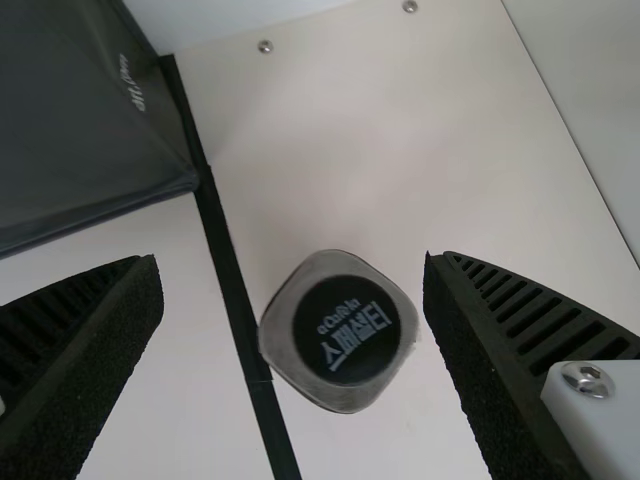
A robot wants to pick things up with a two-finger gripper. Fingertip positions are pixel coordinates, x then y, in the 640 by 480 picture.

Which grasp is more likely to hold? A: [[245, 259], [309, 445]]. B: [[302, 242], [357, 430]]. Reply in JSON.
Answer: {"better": "B", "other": "slips"}

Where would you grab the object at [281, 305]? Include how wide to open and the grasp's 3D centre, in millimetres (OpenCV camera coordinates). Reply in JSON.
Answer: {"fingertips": [[263, 276], [409, 382]], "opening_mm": 83, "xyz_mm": [6, 42, 184]}

